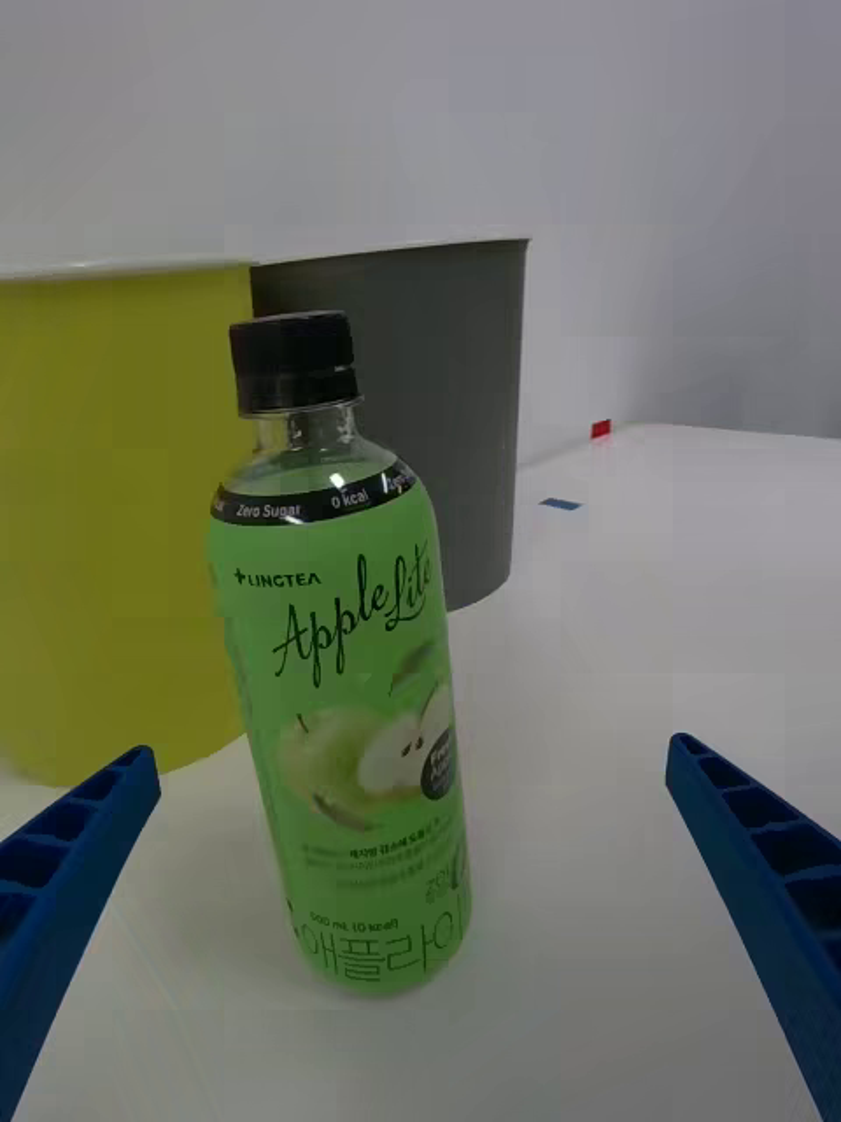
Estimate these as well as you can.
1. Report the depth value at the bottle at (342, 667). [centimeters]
17.3 cm
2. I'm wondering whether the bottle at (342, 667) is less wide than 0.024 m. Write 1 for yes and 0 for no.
0
